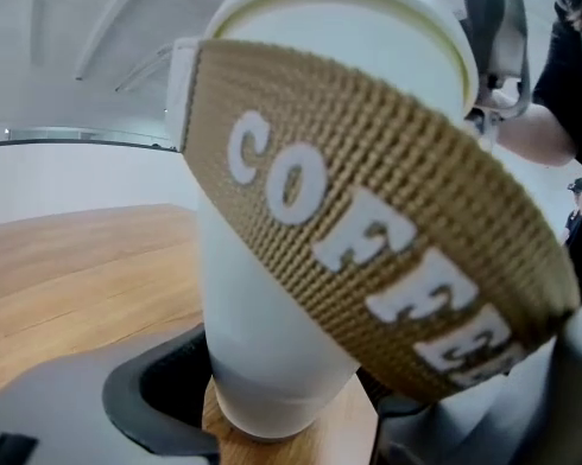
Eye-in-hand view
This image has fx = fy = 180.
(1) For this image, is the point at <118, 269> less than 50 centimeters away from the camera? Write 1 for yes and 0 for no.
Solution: 1
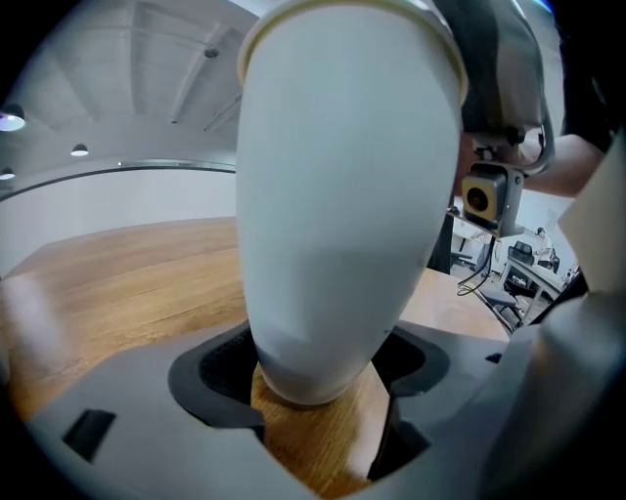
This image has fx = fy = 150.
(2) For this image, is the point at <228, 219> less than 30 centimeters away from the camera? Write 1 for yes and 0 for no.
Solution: 0
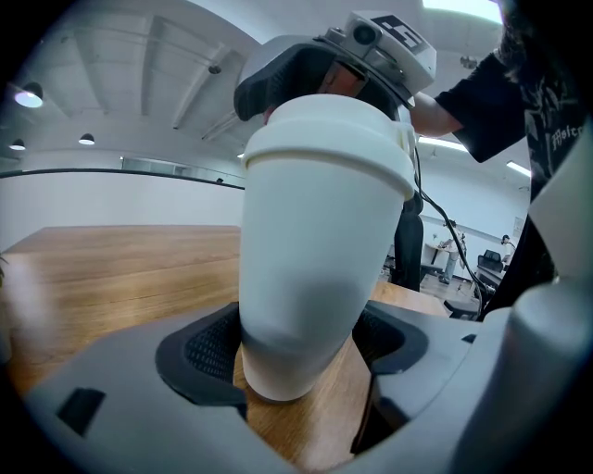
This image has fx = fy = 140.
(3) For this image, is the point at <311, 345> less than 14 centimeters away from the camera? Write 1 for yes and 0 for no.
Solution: 1
